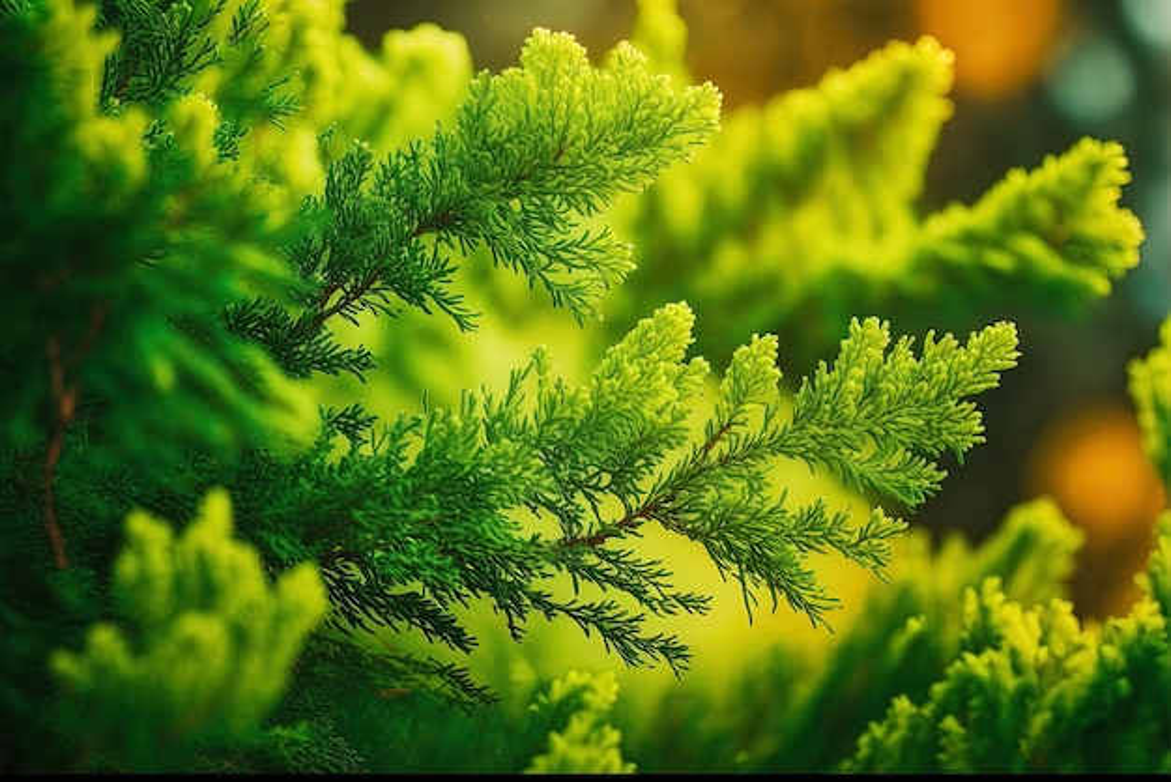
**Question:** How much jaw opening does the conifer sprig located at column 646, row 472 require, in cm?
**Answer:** approximately 6.8 centimetres

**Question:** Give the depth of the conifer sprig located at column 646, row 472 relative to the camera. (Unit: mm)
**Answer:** approximately 351 millimetres

